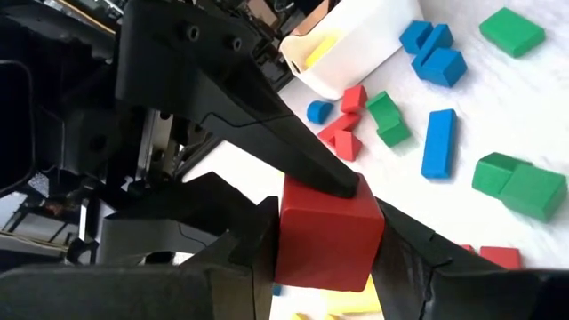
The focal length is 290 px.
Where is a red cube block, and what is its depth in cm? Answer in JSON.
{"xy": [328, 235], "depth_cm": 8.5}
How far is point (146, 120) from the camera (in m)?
0.121
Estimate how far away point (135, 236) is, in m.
0.113
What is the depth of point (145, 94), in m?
0.091
